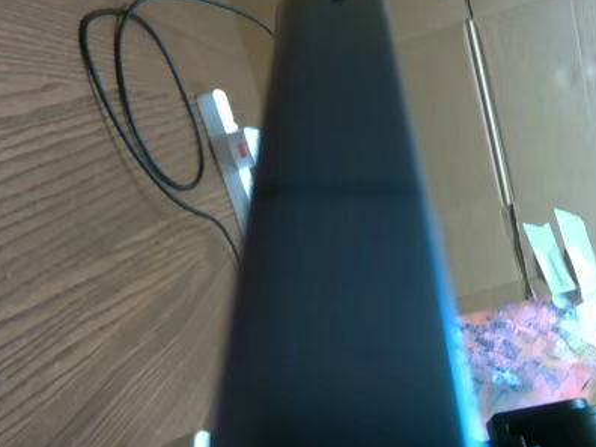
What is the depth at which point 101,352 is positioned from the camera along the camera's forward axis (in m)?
0.31

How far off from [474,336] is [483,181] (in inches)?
14.09

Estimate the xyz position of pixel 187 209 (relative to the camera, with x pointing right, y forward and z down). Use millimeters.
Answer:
(-109, 497, -13)

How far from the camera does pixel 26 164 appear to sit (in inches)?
11.74

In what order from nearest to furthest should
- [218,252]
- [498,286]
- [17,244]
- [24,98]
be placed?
[17,244], [24,98], [218,252], [498,286]

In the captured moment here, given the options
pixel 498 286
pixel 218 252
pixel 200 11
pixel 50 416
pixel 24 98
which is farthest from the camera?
pixel 498 286

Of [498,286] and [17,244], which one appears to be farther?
[498,286]

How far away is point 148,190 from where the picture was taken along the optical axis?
0.43 meters

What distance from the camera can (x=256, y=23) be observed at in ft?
3.27

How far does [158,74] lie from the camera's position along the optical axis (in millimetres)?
522

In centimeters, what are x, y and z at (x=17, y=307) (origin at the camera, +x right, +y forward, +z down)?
(-14.5, 26.1, 4.4)

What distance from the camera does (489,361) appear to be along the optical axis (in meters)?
1.10

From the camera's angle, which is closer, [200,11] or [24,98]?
[24,98]

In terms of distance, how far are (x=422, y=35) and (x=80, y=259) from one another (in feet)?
2.74

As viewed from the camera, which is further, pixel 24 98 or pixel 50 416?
pixel 24 98

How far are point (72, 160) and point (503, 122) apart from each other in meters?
0.86

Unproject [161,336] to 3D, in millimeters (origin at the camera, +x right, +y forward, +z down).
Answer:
(-106, 389, 89)

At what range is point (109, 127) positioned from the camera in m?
0.40

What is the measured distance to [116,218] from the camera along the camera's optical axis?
374 mm

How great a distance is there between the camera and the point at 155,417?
1.158 feet

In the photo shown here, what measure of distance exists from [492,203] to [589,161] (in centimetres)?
21.0

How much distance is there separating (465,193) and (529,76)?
0.26 meters

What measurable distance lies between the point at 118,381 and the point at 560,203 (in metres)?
0.95
